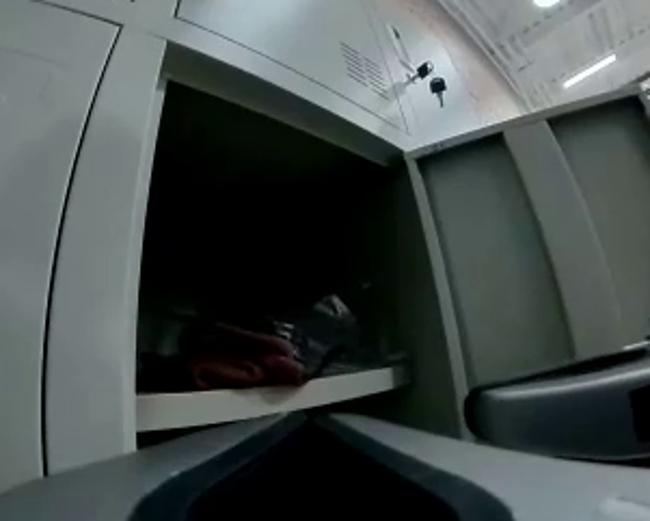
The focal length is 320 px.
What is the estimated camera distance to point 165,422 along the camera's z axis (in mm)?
154

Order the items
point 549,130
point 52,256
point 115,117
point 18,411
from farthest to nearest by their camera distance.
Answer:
point 549,130 > point 115,117 > point 52,256 > point 18,411

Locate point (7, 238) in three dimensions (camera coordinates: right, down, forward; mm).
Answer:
(-122, -7, 93)

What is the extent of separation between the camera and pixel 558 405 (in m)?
0.104

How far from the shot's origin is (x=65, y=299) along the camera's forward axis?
104 millimetres

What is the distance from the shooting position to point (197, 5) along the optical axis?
0.195 metres

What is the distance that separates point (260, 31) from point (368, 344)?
0.308 metres

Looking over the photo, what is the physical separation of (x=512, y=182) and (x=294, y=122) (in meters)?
0.207

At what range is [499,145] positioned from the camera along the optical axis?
0.291m

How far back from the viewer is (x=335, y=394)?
9.39 inches

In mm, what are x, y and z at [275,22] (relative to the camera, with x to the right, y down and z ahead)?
(-42, -215, 251)

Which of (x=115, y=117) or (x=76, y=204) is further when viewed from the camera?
(x=115, y=117)

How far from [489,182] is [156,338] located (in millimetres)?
477

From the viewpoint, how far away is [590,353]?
21.8 cm

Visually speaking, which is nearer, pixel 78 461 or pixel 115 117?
pixel 78 461

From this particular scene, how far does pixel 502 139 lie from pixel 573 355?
20.5 centimetres

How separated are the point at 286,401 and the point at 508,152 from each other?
293 mm

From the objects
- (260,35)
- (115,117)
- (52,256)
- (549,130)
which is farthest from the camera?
(549,130)

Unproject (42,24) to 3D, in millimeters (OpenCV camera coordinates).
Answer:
(-152, -129, 115)

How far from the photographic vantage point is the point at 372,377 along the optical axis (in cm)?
27.2

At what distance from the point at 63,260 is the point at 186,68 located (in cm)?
15.5

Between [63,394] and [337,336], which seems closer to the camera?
[63,394]

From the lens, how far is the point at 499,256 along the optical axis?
277 mm
